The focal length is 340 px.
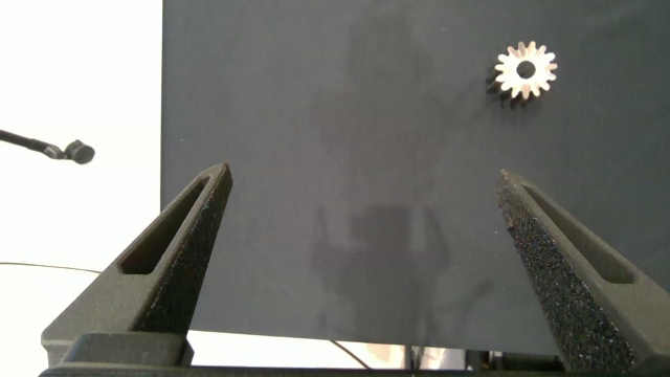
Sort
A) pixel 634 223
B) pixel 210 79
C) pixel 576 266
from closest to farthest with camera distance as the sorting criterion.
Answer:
pixel 576 266 < pixel 634 223 < pixel 210 79

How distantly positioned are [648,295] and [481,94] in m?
0.29

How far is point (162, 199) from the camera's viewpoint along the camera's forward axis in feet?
1.25

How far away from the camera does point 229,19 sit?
0.37 meters

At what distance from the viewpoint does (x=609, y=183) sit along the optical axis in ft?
1.02

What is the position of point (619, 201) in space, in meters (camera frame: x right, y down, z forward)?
(0.262, 0.012, 0.310)

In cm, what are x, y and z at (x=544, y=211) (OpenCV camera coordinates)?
(6.6, 0.7, 10.6)

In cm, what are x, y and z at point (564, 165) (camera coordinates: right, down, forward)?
(21.6, -2.1, 31.7)

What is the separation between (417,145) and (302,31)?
0.560ft

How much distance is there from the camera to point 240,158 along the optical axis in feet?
1.20

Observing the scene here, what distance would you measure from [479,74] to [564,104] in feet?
0.27

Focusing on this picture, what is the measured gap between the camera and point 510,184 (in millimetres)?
116

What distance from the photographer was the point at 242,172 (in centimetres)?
36.5

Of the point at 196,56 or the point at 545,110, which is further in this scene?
the point at 196,56

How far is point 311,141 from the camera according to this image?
355mm

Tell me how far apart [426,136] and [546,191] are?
0.12 meters

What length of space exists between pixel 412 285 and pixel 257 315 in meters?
0.17

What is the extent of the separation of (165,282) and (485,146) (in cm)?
31.9

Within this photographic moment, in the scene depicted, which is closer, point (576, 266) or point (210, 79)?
point (576, 266)

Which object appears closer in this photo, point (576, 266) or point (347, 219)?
point (576, 266)

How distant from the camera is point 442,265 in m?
0.33

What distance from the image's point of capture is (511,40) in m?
0.33

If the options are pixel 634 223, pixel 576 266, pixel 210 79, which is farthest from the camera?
pixel 210 79
